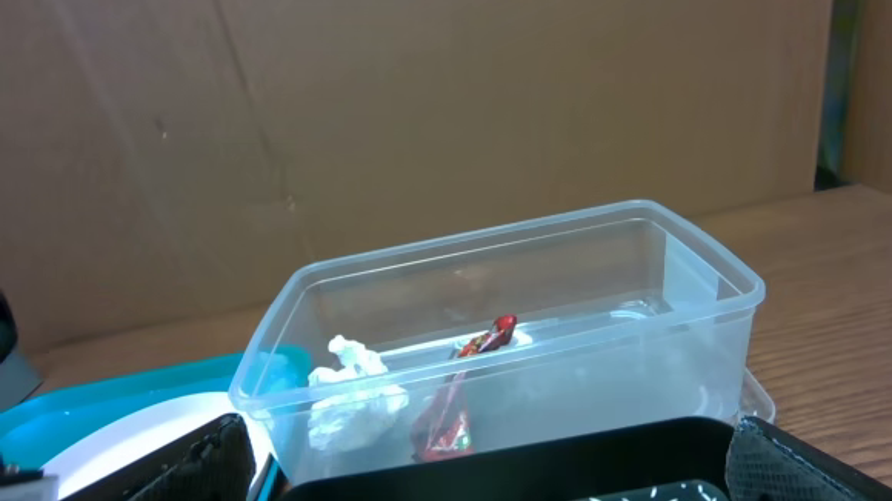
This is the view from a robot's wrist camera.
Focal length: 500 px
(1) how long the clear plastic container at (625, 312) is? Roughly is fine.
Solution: 0.30 meters
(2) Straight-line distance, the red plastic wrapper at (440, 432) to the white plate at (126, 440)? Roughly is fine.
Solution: 0.30 meters
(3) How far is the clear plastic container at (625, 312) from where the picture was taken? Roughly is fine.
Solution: 0.46 meters
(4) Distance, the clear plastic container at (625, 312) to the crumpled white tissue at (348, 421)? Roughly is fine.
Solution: 0.27 meters
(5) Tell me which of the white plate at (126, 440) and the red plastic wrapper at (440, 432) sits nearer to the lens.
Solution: the red plastic wrapper
